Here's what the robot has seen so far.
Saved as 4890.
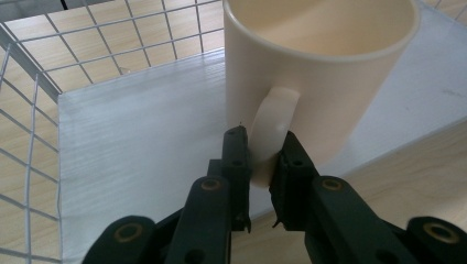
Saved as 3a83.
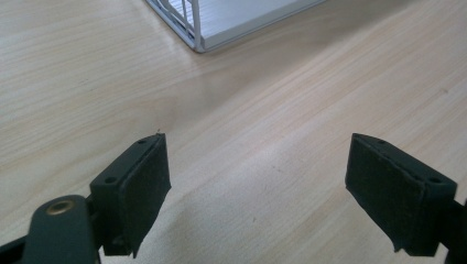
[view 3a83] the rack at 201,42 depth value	18 cm.
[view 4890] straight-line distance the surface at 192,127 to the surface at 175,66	7 cm.
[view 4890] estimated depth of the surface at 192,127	18 cm.
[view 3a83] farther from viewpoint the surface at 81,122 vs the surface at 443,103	The surface at 443,103.
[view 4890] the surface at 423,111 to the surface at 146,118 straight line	22 cm.
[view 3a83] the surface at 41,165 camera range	13 cm.
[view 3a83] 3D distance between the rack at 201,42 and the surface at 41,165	13 cm.
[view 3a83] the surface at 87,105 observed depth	15 cm.
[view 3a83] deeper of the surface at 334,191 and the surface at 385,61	The surface at 385,61.
